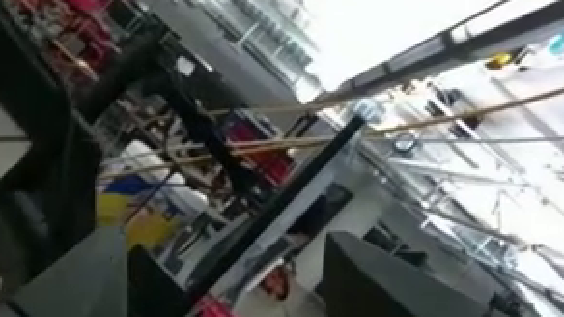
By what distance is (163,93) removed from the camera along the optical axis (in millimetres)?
1049

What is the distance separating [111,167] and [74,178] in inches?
33.04

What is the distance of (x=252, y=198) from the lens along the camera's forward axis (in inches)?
47.77

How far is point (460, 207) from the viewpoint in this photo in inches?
197.06

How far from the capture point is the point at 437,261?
5.100 metres

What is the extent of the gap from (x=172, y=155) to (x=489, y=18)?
1.730m

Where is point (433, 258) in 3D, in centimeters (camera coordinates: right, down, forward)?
(113.9, 76.7, 511.2)

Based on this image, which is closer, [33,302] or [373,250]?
[33,302]

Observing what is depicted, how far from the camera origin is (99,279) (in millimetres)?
80

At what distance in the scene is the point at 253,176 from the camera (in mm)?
1211

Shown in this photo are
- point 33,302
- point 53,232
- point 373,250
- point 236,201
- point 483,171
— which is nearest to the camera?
point 33,302

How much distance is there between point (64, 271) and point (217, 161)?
3.681 feet

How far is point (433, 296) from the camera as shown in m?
0.083

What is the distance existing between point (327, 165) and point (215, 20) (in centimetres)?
427.3

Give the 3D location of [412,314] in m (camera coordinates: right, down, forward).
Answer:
(0.015, 0.019, 0.079)

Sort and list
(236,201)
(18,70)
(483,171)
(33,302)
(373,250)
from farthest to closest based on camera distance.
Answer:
(483,171) > (236,201) > (18,70) > (373,250) > (33,302)

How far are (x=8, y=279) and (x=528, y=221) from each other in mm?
4684

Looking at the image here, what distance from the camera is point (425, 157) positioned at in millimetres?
5086

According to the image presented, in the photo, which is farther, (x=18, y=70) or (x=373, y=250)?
(x=18, y=70)

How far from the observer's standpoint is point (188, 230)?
1.283 m

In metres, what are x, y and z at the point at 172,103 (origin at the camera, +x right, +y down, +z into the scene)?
(-0.192, -0.096, 1.073)

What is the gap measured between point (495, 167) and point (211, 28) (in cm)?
236.5
